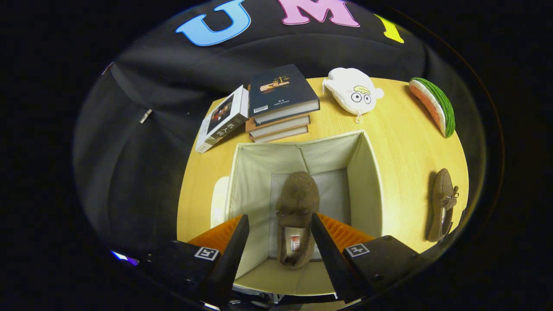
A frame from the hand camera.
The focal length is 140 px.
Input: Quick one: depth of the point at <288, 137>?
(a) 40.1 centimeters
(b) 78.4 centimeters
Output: (a)
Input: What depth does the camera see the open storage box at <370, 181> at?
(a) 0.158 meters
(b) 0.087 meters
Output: (a)
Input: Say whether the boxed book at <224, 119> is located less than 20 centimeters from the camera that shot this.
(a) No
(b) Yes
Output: (a)
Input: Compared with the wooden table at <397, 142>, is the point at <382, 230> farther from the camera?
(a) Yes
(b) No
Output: (b)
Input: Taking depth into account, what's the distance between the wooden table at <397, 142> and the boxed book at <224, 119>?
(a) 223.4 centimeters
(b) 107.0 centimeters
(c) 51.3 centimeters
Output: (c)
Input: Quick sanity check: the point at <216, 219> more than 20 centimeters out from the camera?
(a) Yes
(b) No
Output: (a)
